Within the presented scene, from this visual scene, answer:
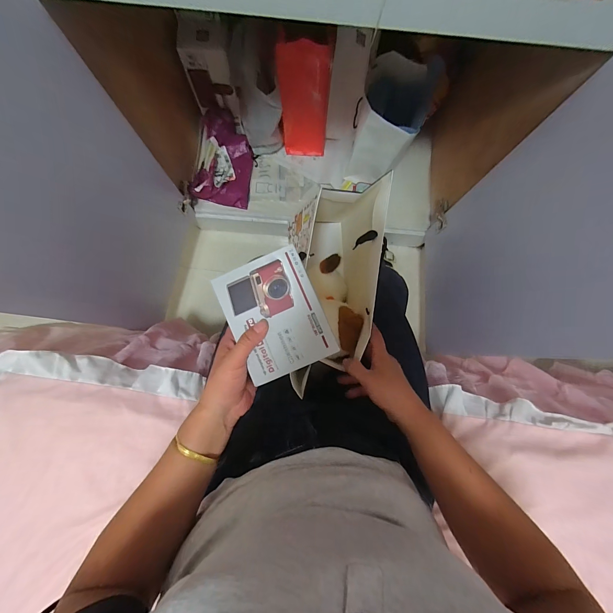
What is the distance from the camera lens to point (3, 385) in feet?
1.57

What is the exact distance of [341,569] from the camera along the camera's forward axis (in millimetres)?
186

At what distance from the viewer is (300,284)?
0.35m

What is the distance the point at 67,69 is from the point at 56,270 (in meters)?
0.32

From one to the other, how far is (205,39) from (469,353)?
3.479 feet

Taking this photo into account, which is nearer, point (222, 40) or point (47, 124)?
point (47, 124)

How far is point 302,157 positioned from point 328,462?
3.020 ft

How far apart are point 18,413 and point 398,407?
0.57 metres

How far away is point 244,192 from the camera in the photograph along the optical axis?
3.031 feet

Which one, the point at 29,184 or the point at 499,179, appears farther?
the point at 499,179

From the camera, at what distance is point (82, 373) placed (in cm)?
50.6

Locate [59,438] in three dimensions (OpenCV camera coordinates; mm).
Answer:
(-391, 208, 470)

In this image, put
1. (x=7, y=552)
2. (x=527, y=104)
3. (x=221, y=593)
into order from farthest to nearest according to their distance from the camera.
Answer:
(x=527, y=104) → (x=7, y=552) → (x=221, y=593)

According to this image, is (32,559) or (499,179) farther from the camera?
(499,179)

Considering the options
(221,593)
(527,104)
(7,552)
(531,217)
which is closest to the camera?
(221,593)

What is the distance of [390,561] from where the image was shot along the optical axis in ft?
0.63

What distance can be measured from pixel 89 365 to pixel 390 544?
0.54 meters

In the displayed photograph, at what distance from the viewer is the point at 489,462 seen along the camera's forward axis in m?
0.48

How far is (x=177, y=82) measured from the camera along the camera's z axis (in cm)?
73.3

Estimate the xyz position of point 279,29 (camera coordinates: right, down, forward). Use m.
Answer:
(-0.055, -0.561, 0.601)

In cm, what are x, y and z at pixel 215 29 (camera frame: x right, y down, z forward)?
(-21.8, -66.1, 70.8)

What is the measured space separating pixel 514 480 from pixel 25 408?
77.5cm

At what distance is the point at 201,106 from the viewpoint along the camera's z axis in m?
0.86
